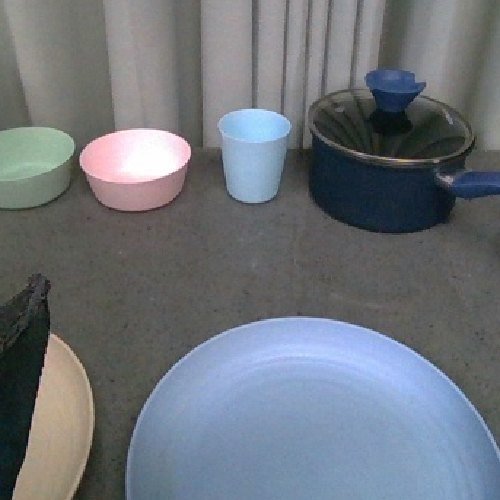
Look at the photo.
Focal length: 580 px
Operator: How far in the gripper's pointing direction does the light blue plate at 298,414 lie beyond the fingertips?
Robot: 18.1 cm.
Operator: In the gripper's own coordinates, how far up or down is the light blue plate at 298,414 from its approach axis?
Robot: Down by 26.7 cm.
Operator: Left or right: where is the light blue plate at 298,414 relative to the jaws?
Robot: Right.
